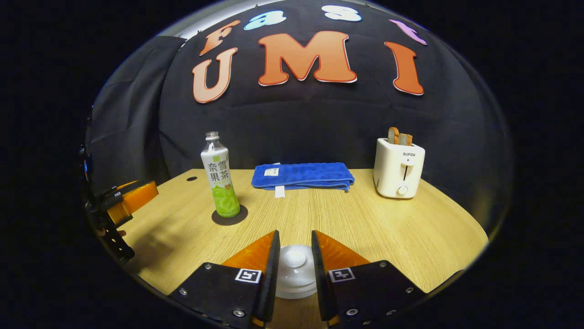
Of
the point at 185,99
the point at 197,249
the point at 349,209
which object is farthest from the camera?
the point at 185,99

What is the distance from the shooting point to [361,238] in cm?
22.6

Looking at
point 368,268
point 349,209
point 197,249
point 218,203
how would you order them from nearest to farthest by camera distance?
point 368,268
point 197,249
point 218,203
point 349,209

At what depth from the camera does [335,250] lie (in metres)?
0.097

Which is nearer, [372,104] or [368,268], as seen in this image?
[368,268]

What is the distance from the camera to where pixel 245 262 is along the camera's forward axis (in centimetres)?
8.0

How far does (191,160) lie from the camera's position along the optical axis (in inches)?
26.46

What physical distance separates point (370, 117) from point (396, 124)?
0.420ft

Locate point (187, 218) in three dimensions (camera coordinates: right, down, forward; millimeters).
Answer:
(-270, 146, 286)

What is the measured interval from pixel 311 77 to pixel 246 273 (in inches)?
24.59

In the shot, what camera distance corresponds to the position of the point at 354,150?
572 mm

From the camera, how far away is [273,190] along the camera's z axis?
18.53 inches

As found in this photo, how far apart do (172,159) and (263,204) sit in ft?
2.337

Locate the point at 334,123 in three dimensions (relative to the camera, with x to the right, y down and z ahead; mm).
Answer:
(164, -200, 537)

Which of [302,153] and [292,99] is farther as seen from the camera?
[302,153]

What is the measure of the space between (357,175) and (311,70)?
51.2 centimetres

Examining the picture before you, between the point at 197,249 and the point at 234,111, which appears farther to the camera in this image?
the point at 234,111

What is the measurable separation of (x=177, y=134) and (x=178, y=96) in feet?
0.797

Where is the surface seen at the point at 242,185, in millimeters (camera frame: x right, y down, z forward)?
(-181, 70, 514)

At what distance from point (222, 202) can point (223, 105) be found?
0.506 metres

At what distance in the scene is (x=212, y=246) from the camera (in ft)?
0.688

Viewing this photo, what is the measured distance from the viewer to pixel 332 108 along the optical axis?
50.8 centimetres

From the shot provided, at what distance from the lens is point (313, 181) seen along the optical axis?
19.05 inches
